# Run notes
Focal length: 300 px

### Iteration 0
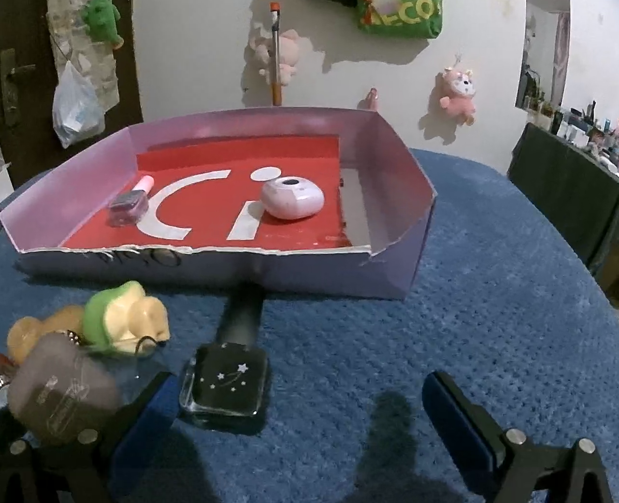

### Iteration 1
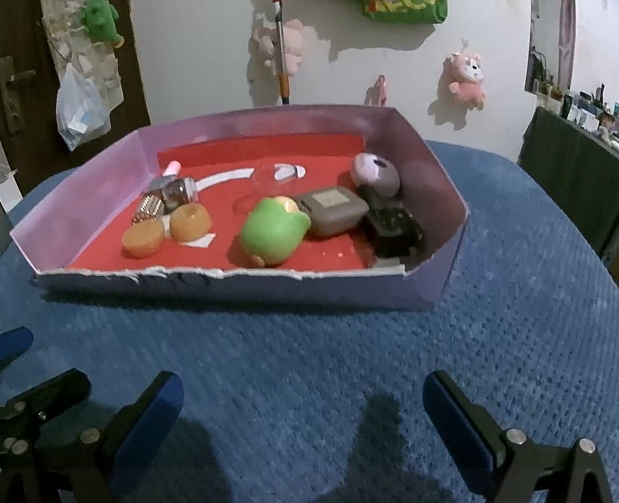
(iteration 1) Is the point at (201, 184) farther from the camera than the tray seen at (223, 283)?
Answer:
Yes.
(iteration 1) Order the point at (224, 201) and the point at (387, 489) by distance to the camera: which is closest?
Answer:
The point at (387, 489).
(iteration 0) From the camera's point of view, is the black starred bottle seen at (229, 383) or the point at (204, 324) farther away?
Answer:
The point at (204, 324).
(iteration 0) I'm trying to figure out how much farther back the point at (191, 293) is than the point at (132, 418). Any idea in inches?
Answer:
4.1 inches.
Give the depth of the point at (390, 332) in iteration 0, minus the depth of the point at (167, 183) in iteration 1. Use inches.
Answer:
-4.9 inches.
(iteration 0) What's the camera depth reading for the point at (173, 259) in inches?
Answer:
5.7 inches.
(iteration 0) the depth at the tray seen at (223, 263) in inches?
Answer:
5.7 inches.
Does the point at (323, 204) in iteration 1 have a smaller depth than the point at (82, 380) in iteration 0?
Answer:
No.
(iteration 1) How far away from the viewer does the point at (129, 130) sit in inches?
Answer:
41.8 inches.
